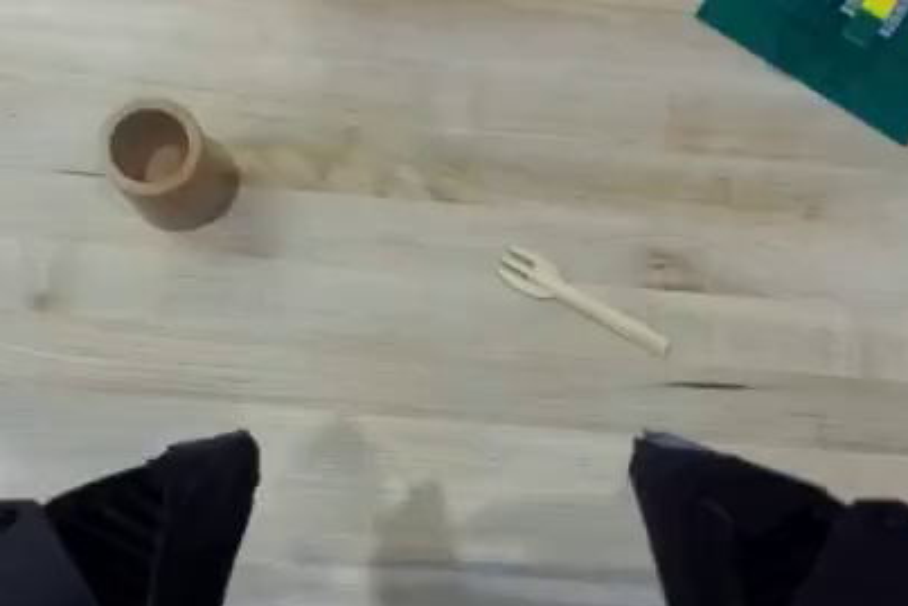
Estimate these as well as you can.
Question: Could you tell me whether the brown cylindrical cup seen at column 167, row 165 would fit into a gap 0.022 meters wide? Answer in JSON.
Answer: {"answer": false}

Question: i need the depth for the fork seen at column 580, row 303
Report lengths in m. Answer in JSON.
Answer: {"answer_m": 0.500}

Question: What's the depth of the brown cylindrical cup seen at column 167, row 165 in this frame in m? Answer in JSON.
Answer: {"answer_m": 0.486}

